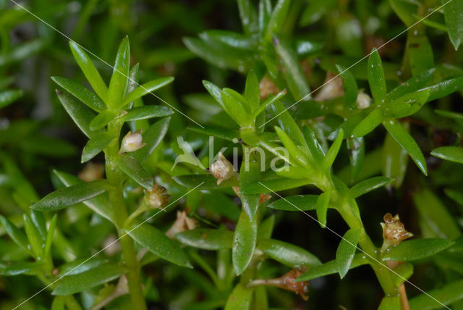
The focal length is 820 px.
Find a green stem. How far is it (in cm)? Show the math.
Pixel: (363, 237)
Endpoints: (325, 177), (396, 295)
Size in the image = √((396 - 325)² + (295 - 177)²) = 138 px
True size ≈ 1.7 cm
Distance from the camera = focal length × true size / size in the image = 820 × 1.7 / 138 = 10.1 cm
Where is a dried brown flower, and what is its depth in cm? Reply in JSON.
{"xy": [286, 282], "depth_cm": 10.8}
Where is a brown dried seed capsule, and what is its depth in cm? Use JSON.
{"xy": [394, 229], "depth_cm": 9.9}
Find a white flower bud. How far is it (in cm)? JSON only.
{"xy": [222, 169], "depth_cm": 10.0}
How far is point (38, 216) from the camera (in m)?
0.110
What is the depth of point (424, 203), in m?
0.128
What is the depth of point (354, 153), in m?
0.111
